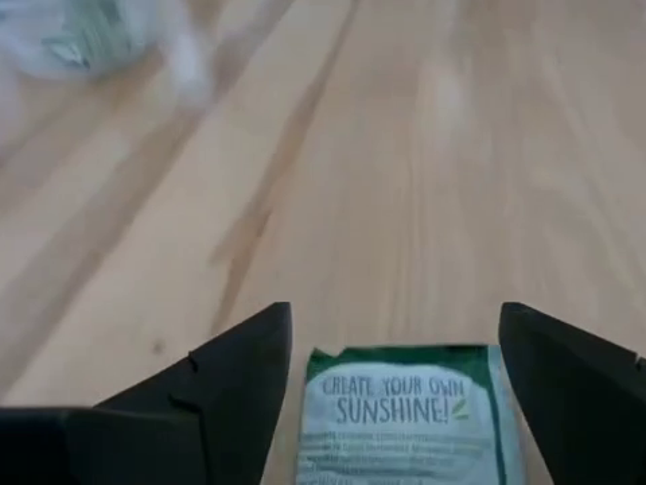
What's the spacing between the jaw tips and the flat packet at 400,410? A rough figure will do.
2 centimetres

